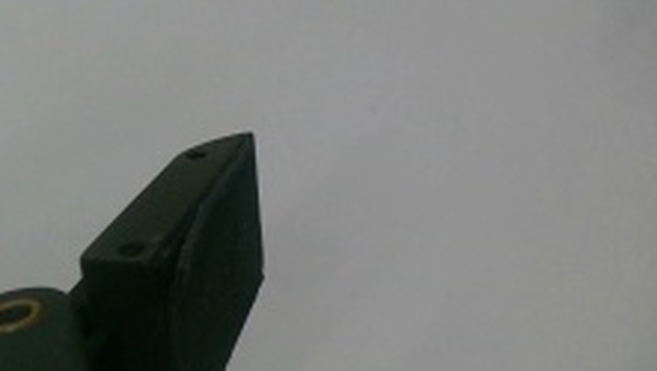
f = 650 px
camera-to-point x=557, y=155 distance:
0.263 m
additional distance point x=269, y=28 beyond point x=343, y=188:
0.041 m
point x=19, y=244 z distance from camera:
0.220 m
camera-to-point x=578, y=102 distance:
0.281 m
measured distance point x=578, y=102 to point x=343, y=188:
0.120 m
range point x=269, y=28 to point x=19, y=244:
0.130 m
point x=63, y=123 depth from viewpoint:
0.247 m
point x=494, y=259 to point x=557, y=155 dist:
0.061 m
